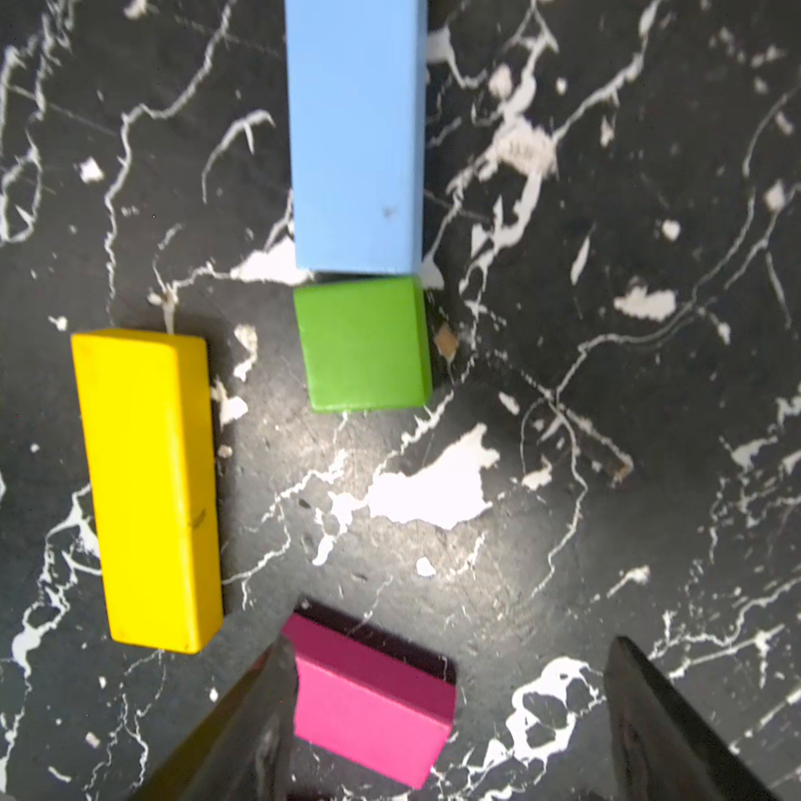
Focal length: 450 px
Q: Which of the magenta block at [371, 701] and the green stub at [362, 343] is at the greater distance from the camera?
A: The magenta block
Q: Let's figure out how wide the green stub at [362, 343] is. No need to be exact.
A: 32 mm
